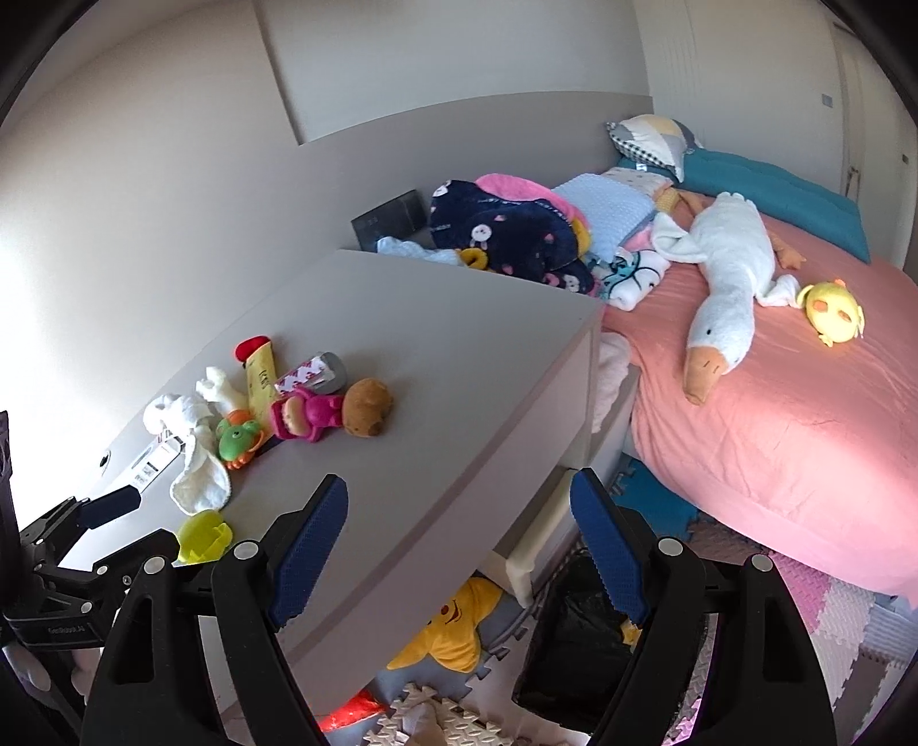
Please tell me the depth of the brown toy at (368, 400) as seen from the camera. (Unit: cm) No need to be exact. 25 centimetres.
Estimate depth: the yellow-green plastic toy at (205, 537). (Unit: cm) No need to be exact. 20 centimetres.
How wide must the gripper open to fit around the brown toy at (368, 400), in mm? 34 millimetres.
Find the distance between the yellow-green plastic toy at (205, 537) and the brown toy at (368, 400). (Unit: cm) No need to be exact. 17 centimetres.
